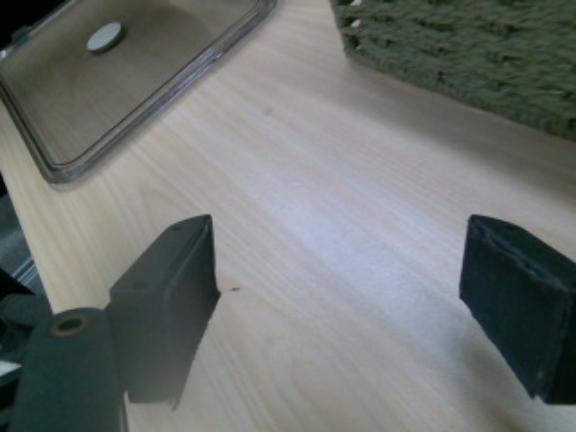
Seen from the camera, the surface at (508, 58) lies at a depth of 13 centimeters.
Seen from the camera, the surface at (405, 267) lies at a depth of 14 centimeters.
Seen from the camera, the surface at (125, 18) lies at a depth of 36 centimeters.
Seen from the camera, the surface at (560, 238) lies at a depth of 12 centimeters.
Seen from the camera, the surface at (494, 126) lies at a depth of 16 centimeters.
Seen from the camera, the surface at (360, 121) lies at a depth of 19 centimeters.
